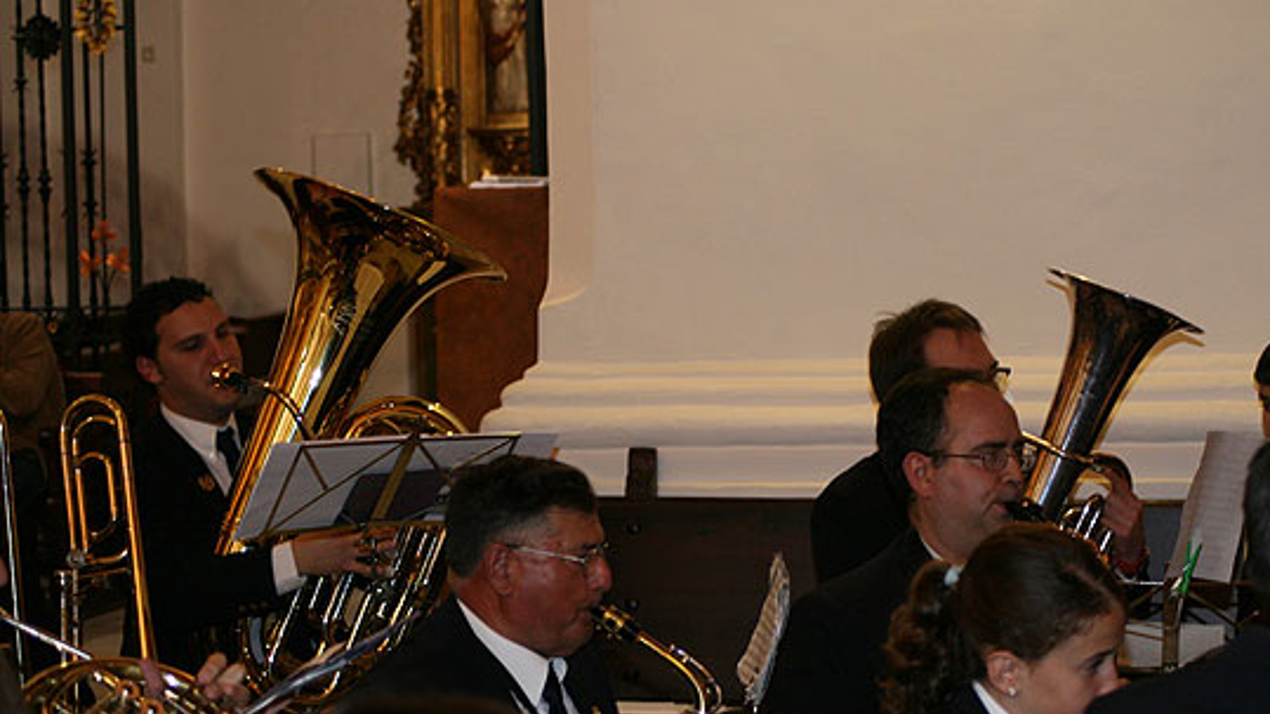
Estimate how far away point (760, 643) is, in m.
6.92
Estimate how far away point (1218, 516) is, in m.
8.27
